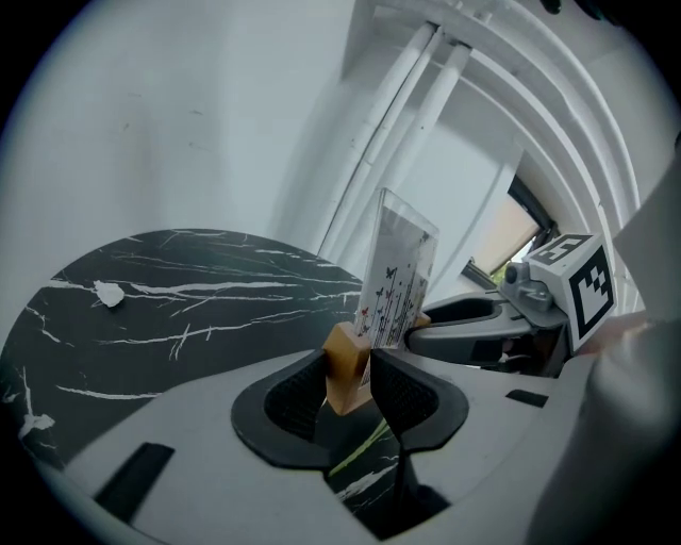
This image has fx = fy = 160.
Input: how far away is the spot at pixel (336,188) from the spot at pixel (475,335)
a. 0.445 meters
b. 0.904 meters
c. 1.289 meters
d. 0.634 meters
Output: d
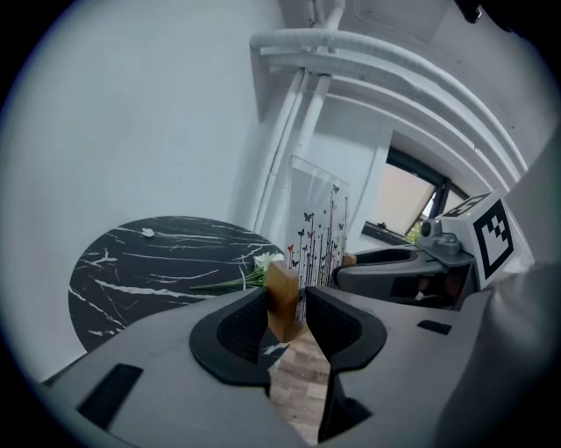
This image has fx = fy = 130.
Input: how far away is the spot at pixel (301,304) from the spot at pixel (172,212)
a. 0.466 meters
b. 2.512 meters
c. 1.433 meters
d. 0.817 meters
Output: d
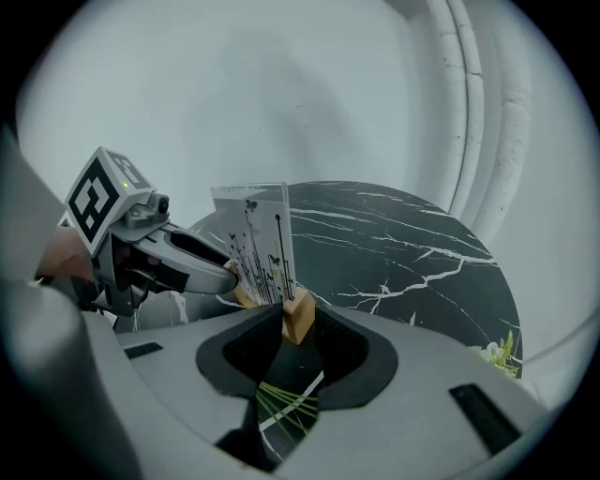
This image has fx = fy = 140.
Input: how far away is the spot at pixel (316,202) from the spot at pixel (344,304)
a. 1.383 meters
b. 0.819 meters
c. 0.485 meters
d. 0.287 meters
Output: d
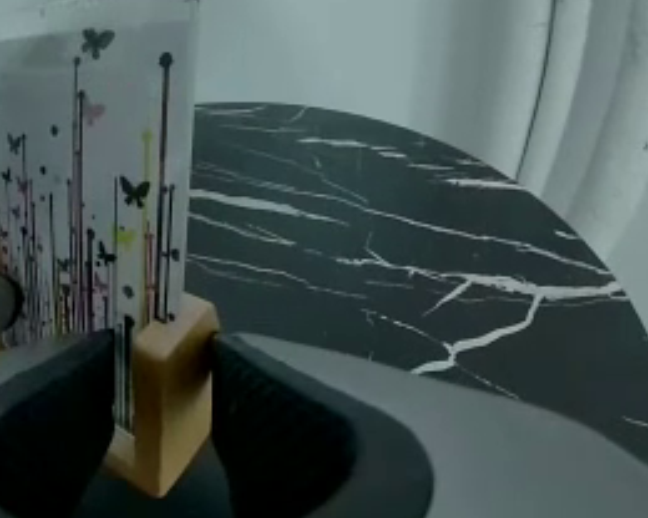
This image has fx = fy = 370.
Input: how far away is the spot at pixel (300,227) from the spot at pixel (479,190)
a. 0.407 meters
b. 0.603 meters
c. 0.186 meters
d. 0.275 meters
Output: c
